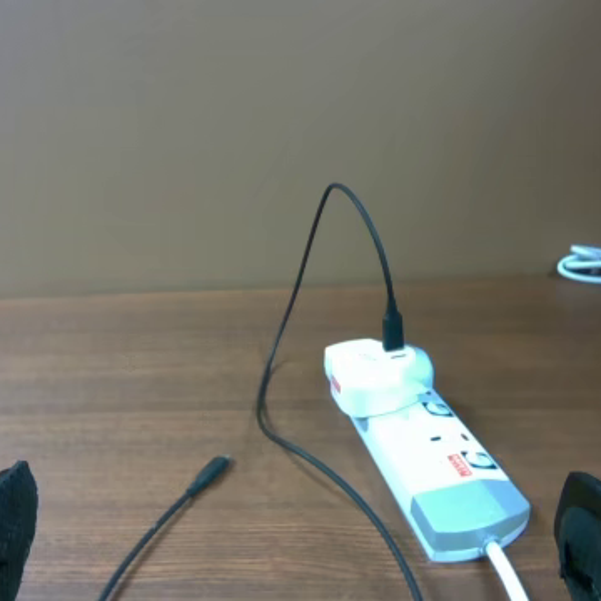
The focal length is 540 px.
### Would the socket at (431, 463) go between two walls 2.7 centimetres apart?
nope

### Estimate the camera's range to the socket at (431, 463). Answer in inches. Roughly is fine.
about 13 inches

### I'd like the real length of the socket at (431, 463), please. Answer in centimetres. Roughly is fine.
about 15 centimetres

